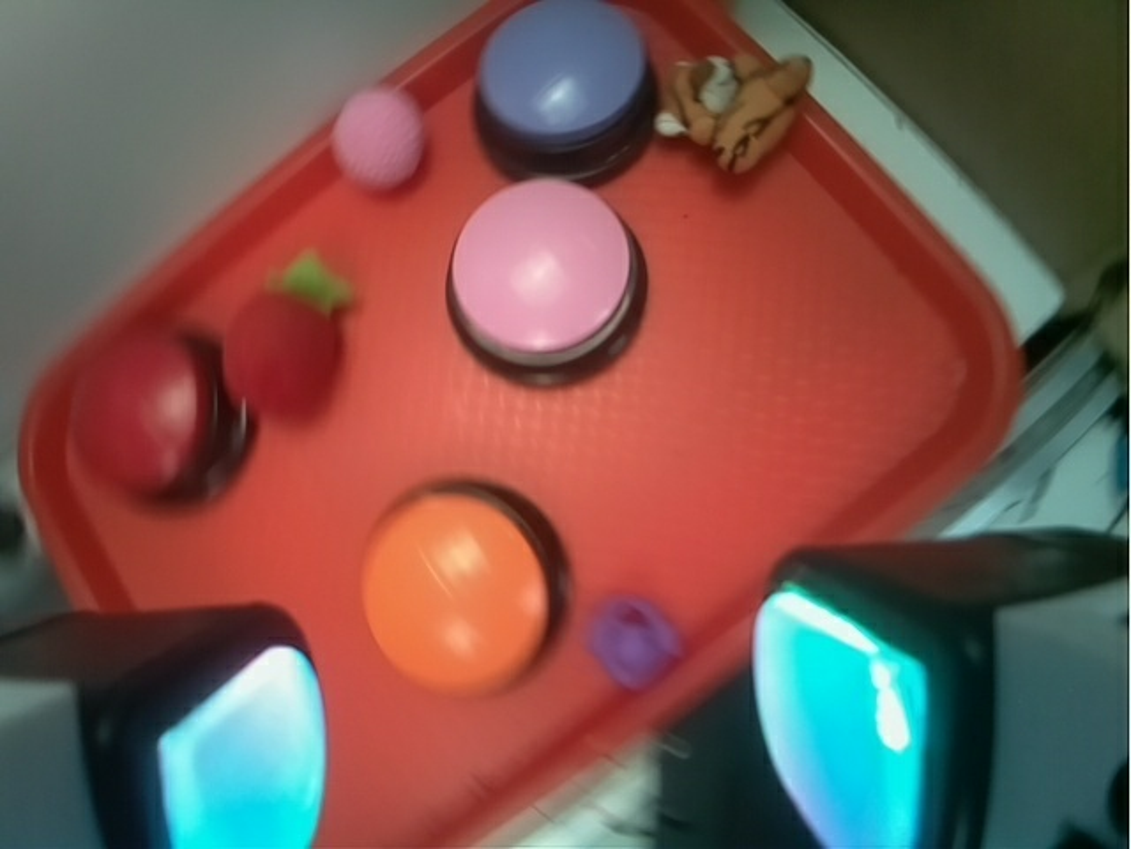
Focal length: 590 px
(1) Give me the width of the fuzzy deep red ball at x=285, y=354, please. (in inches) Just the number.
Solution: 1.8
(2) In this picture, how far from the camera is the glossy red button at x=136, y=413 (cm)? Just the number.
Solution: 24.8
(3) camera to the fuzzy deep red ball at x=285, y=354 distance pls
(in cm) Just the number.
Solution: 24.0
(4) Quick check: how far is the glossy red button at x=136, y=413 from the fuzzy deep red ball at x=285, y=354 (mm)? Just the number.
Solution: 76
